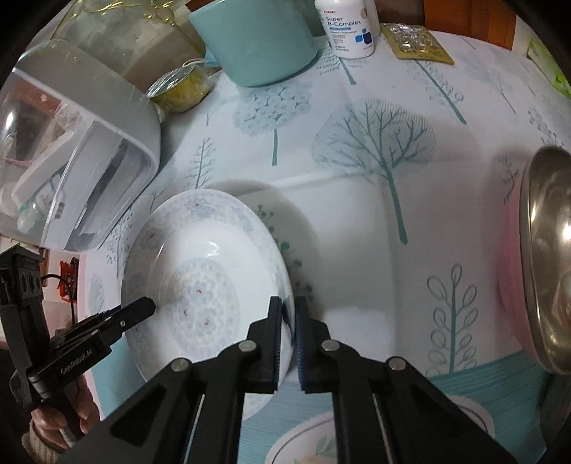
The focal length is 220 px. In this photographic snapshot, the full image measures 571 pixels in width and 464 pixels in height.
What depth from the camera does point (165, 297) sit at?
17.2 cm

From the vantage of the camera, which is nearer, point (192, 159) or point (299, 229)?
point (299, 229)

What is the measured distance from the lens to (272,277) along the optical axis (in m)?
0.134

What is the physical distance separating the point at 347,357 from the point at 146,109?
1.088ft

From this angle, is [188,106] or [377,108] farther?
[188,106]

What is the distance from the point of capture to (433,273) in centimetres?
11.1

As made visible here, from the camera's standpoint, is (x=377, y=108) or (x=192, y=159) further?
(x=192, y=159)

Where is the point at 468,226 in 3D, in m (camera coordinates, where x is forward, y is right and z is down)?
(0.106, 0.119, -0.013)

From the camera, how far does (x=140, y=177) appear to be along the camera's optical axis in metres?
0.221

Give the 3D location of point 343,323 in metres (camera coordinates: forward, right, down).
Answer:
(0.126, 0.035, 0.048)

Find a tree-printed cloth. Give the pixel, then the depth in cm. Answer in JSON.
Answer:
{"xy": [374, 200], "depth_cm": 13.3}

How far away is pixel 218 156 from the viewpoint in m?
0.194

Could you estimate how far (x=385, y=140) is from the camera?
13.7 centimetres

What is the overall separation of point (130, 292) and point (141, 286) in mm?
14

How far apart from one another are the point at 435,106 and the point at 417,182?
0.086 meters

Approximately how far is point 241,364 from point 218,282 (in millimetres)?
92

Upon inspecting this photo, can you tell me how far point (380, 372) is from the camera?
65 mm

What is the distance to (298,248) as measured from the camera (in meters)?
0.146
